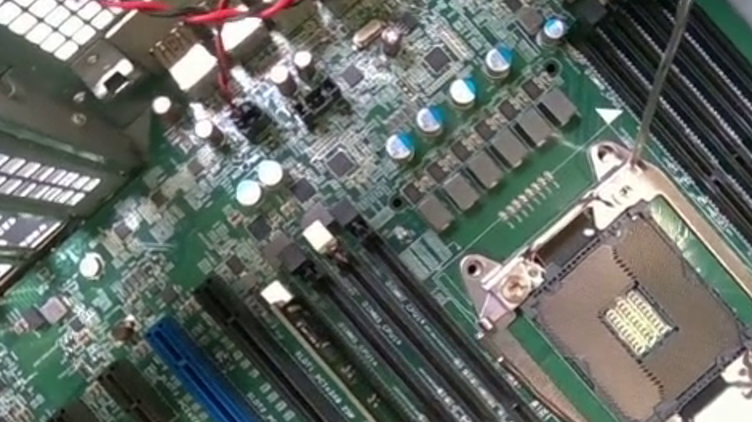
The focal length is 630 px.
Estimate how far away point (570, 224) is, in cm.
20.3
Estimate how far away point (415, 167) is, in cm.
20.5
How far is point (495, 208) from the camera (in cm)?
20.4
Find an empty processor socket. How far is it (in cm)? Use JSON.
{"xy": [631, 318], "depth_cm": 20.3}
